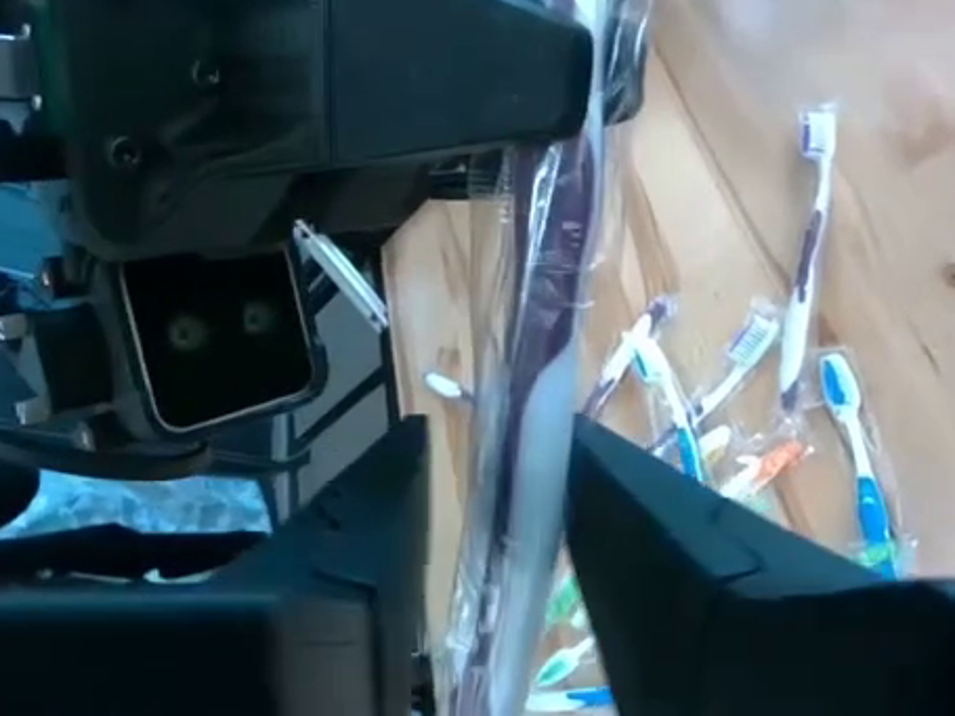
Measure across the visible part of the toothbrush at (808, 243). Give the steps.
Physical size ~ 18.4 cm
Edges: (793, 411), (821, 108)
Apparent size = sqrt((821 - 793)**2 + (411 - 108)**2) = 304 px
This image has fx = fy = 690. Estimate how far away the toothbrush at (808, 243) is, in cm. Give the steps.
Depth = focal length * physical size / apparent size = 690 * 18.4 / 304 = 41.8 cm
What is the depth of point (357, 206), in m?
0.136
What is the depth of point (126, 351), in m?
0.144
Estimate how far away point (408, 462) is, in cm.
8.6
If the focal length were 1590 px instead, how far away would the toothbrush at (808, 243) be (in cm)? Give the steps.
Depth = focal length * physical size / apparent size = 1590 * 18.4 / 304 = 96.2 cm
